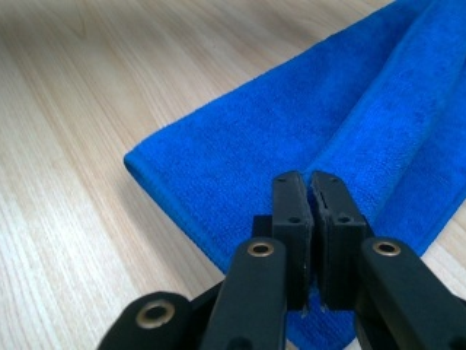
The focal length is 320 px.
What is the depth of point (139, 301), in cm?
5.9
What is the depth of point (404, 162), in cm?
15.2
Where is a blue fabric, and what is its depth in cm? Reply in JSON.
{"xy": [396, 108], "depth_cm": 16.5}
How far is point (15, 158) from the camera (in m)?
0.158
